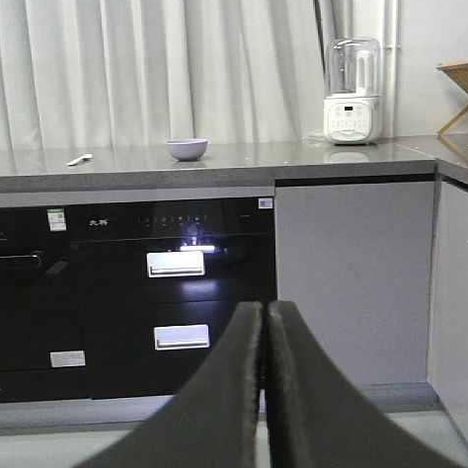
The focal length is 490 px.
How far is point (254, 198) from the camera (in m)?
1.399
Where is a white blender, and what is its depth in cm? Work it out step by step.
Location: (351, 60)
Edge pixels: (352, 38), (352, 143)
Apparent size = 143 - 38 = 105 px
Actual size ≈ 37.2 cm
Depth = focal length × actual size / apparent size = 490 × 37.2 / 105 = 173.6 cm
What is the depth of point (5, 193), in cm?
135.8
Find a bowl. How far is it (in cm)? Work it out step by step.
Location: (183, 149)
Edge pixels: (168, 149), (205, 149)
Apparent size = 205 - 168 = 37 px
Actual size ≈ 11.1 cm
Depth = focal length × actual size / apparent size = 490 × 11.1 / 37 = 147.0 cm
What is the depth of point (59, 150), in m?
1.881
